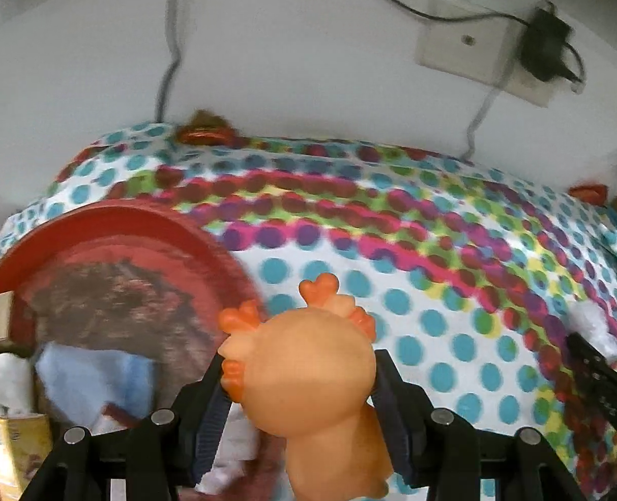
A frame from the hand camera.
Compare the depth of the spot at x=175, y=460 and the spot at x=502, y=333. Which is farther?
The spot at x=502, y=333
Range to the spot at x=264, y=240?
268 mm
Tell me if the spot at x=53, y=413 is farther away than the spot at x=402, y=34. Return a boolean.
False
Compute the depth of the spot at x=256, y=70 in camera coordinates.
290 mm
Depth to the spot at x=144, y=156, please.
297 mm
